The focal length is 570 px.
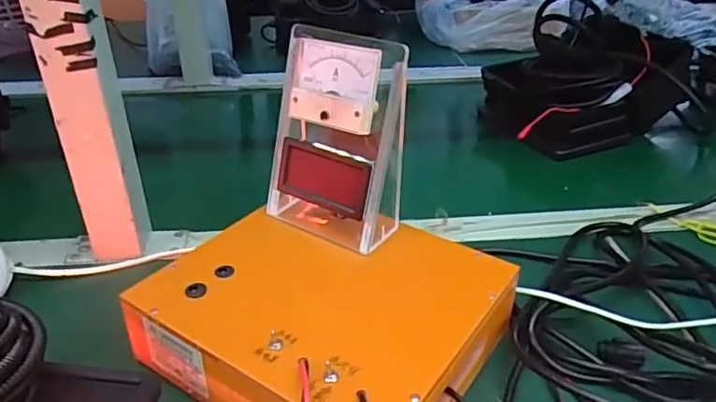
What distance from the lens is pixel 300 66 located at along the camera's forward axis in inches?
15.78

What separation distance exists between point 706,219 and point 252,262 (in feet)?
1.426

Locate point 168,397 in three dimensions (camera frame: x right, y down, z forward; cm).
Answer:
(-11.9, 12.3, 35.8)

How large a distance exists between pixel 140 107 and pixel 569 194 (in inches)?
24.66

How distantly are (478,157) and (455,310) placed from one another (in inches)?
19.02

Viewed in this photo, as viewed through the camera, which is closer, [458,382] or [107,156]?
[458,382]

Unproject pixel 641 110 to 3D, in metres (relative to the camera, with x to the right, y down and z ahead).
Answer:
(0.352, -0.112, 0.710)

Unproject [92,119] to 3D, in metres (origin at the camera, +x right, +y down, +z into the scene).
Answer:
(-0.197, -0.061, 0.424)

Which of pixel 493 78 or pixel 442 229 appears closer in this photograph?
pixel 442 229

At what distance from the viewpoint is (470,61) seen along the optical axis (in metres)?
1.018

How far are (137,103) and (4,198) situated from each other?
0.230 m

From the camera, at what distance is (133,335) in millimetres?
375

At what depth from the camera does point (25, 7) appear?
0.376 meters

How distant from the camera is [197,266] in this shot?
1.270ft

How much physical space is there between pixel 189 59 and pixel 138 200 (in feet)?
1.321

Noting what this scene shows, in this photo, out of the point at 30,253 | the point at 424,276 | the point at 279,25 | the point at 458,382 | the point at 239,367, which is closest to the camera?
the point at 239,367

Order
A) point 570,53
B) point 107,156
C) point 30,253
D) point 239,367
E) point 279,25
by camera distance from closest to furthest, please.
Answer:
point 239,367 → point 107,156 → point 30,253 → point 570,53 → point 279,25

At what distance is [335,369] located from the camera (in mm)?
311

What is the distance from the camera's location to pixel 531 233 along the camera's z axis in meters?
0.521

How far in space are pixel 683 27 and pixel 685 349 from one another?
801mm

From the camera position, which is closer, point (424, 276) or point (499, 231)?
point (424, 276)

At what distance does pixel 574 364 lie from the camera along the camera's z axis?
388 mm

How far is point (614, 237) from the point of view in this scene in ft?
1.683
